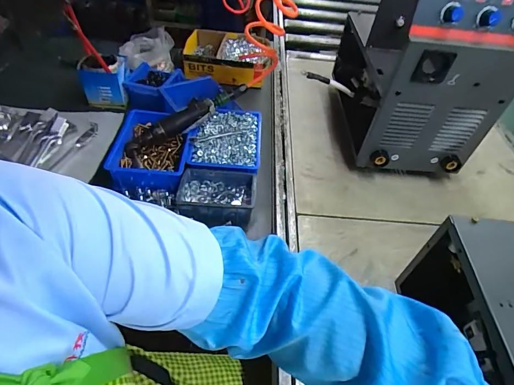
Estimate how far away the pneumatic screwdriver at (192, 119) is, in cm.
71.6
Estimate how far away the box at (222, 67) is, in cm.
100.2
